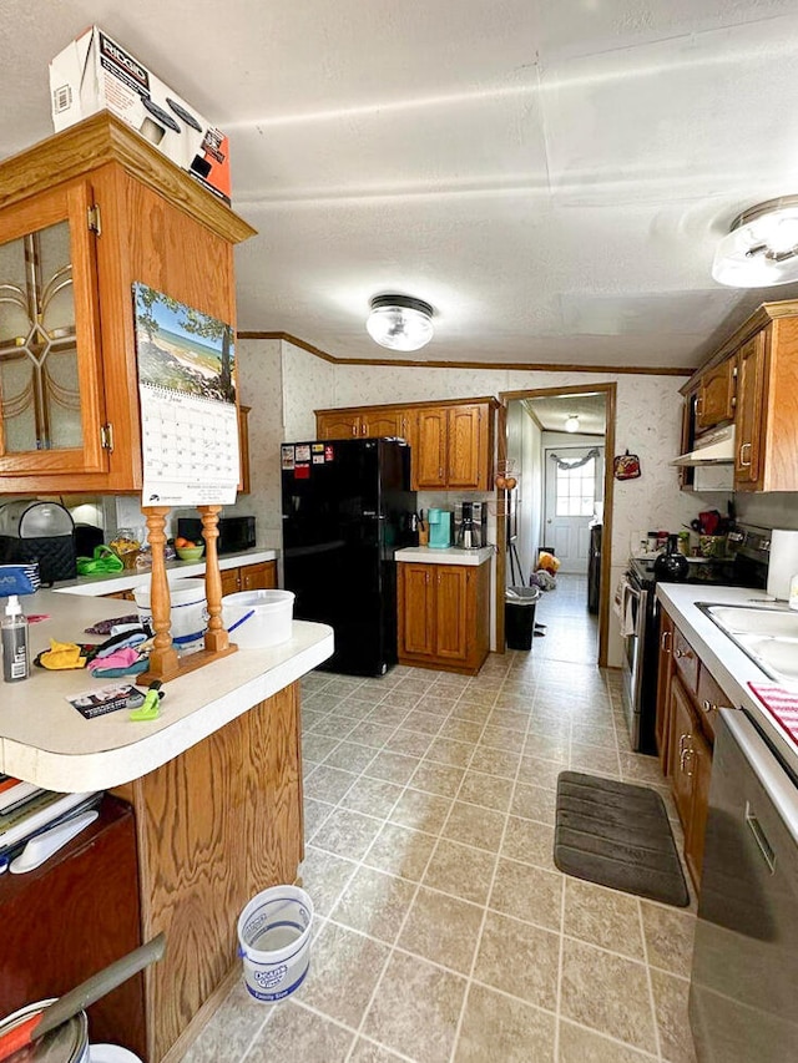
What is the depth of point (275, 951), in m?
1.313
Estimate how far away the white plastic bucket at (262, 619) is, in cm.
134.3
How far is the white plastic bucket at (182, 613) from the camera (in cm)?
135.7
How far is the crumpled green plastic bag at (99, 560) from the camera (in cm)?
295.1
